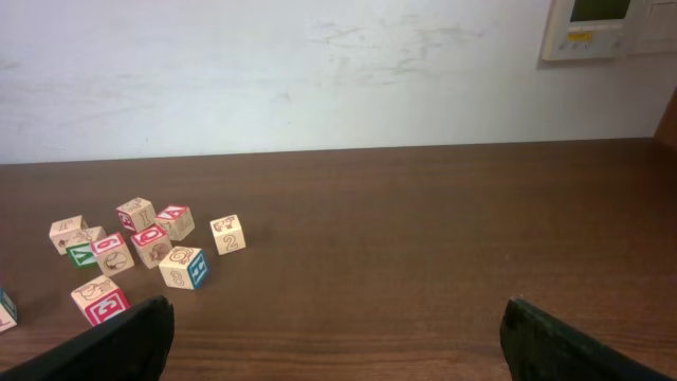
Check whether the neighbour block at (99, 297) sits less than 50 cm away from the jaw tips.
Yep

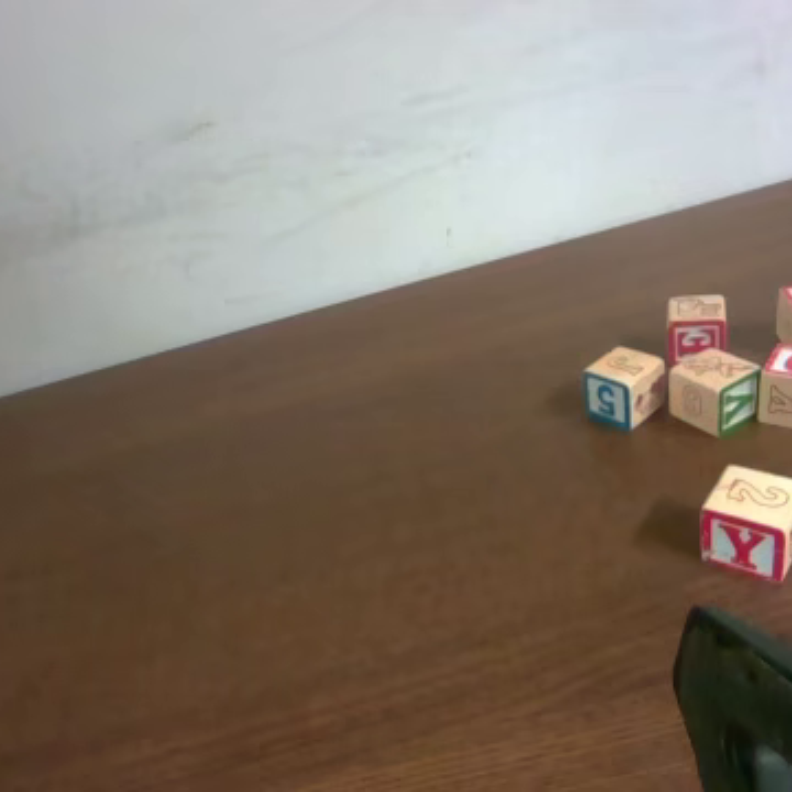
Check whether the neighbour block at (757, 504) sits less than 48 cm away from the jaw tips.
Yep

